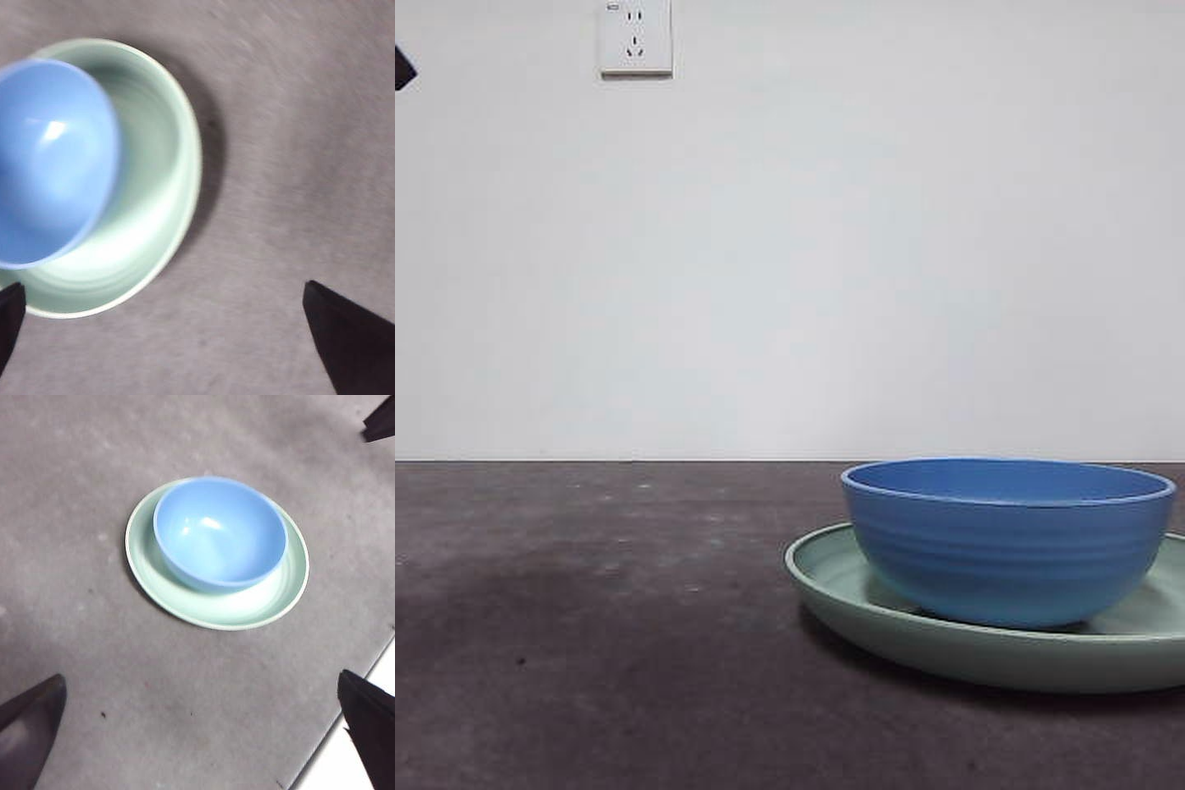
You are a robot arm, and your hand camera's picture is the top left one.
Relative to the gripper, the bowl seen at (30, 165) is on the left.
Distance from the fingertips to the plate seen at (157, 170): 17 cm.
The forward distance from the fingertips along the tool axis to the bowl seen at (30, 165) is 20 cm.
